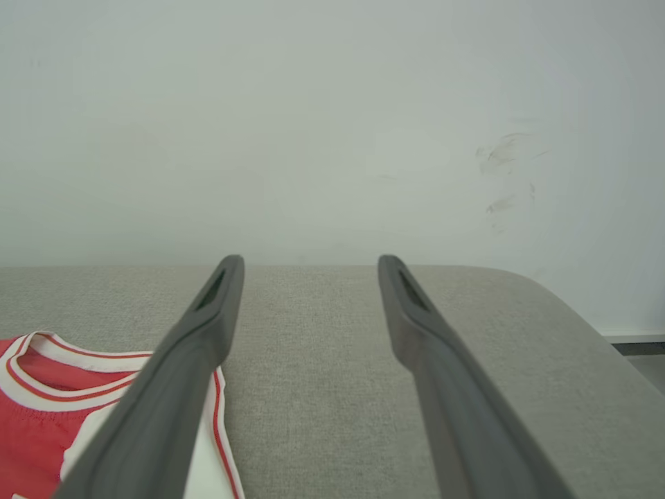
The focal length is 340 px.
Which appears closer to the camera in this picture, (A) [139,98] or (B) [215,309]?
(B) [215,309]

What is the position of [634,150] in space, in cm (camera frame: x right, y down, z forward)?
(50.7, -16.6, 58.3)

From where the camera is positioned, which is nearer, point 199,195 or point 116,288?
point 116,288

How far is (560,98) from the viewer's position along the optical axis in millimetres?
535

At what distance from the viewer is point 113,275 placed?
15.85 inches

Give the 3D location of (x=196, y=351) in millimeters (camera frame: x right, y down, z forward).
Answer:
(-32, 24, 76)

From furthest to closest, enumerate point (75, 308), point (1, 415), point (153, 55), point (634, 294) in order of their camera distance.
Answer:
point (634, 294) → point (153, 55) → point (75, 308) → point (1, 415)

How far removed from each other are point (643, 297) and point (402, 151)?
627 millimetres

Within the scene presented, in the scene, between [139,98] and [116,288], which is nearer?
[116,288]

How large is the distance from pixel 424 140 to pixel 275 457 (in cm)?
49.3

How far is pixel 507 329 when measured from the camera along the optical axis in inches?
13.75

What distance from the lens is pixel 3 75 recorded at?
0.451 meters

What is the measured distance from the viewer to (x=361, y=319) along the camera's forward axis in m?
0.342

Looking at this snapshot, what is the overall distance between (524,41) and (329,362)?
1.734ft

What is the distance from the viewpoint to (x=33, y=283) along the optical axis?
1.242 ft

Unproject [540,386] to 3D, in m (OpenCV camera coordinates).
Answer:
(0.171, 0.113, 0.287)

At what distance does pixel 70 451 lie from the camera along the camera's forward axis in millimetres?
195

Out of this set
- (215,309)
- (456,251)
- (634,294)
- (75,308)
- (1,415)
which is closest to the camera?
(215,309)

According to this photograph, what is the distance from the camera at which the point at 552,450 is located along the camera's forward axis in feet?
0.777

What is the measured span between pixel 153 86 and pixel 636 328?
107.6 centimetres

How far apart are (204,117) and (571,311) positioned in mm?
561

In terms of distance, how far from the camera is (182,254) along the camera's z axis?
1.995 ft

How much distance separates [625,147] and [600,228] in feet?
0.484
